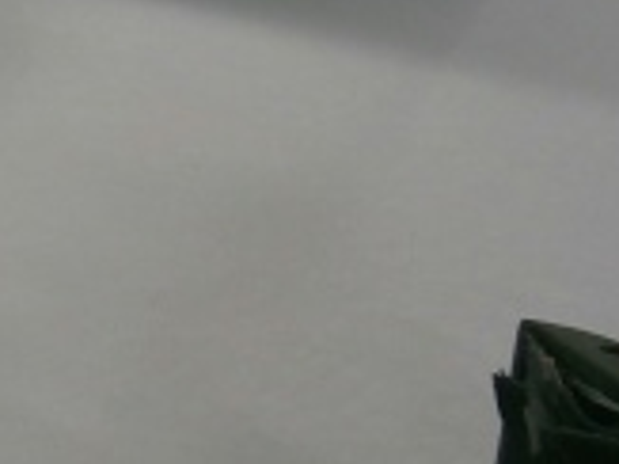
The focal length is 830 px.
Q: Depth estimate for the spot at (70, 317), please.
A) 17.0 cm
B) 3.4 cm
C) 10.0 cm
D) 5.8 cm
A: A
Q: Tell me if the spot at (347, 1) is beyond 60 cm from the camera.
A) No
B) Yes
A: A
Q: In terms of depth, which comes first from the camera: the spot at (305, 359) or the spot at (358, 154)?
A) the spot at (358, 154)
B) the spot at (305, 359)
A: B
Q: In this picture, how far from the camera is the spot at (89, 241)?
A) 18.3 cm
B) 29.9 cm
C) 80.1 cm
D) 49.0 cm
A: A
Q: Work out how far the spot at (70, 317) is from the spot at (370, 17).
A) 112.4 cm
B) 24.8 cm
C) 11.7 cm
D) 52.8 cm
A: C
Q: The spot at (187, 260) or the spot at (370, 17), which one's closer?
A) the spot at (187, 260)
B) the spot at (370, 17)
A: A
Q: Measure the straight-line distance from the spot at (305, 359) to the spot at (358, 154).
A) 3.0 cm
B) 5.7 cm
A: B
